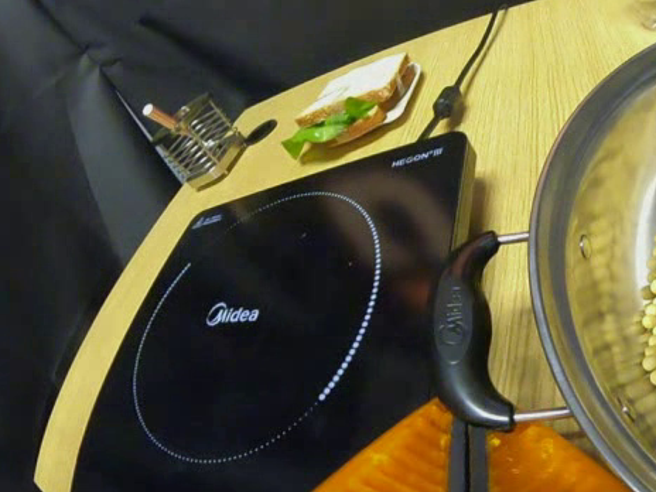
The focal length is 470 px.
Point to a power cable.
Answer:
(463,69)

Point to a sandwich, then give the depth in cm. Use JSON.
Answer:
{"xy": [349, 101], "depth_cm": 39.6}

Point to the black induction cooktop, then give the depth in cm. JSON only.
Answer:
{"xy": [265, 317], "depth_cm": 22.9}

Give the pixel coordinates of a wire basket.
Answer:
(192, 136)

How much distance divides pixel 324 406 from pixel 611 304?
0.122 metres

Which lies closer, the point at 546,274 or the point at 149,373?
the point at 546,274

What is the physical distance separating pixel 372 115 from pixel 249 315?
0.245 m

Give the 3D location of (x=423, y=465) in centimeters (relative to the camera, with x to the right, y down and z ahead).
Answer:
(1.9, 6.3, 10.1)

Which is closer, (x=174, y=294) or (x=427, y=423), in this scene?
(x=427, y=423)

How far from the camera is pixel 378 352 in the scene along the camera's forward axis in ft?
0.576

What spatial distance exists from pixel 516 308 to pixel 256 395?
131 millimetres

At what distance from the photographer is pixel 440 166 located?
0.236 meters

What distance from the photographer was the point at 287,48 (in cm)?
71.7

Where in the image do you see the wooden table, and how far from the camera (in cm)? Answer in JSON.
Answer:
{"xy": [547, 62], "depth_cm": 34.9}

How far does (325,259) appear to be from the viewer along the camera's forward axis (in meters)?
0.234

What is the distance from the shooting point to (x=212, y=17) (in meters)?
0.693

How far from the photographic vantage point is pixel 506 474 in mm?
92

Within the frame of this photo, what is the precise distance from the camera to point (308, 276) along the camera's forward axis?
233 mm

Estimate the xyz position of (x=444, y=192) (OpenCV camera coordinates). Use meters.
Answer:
(0.058, -0.030, 0.219)

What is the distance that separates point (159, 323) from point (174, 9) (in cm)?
68.6

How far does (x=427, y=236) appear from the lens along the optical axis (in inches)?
8.05

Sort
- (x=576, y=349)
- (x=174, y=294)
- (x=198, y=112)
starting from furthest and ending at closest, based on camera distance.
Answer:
(x=198, y=112) > (x=174, y=294) > (x=576, y=349)
